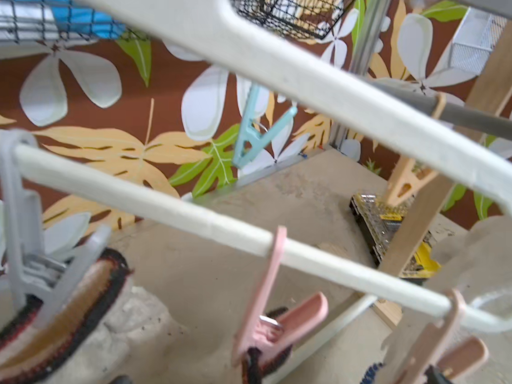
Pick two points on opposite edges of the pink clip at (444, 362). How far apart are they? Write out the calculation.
True size ≈ 2.8 cm
Endpoints: (415, 341), (462, 375)
Size in the image = sqrt((462 - 415)^2 + (375 - 341)^2) = 58 px
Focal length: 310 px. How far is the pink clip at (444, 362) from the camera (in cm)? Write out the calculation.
Distance from the camera = focal length * true size / size in the image = 310 * 2.8 / 58 = 15.0 cm
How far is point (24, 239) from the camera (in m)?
0.112
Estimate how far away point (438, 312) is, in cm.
13.8
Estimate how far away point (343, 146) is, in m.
0.843
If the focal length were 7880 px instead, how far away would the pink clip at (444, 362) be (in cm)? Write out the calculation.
Distance from the camera = focal length * true size / size in the image = 7880 * 2.8 / 58 = 380.4 cm
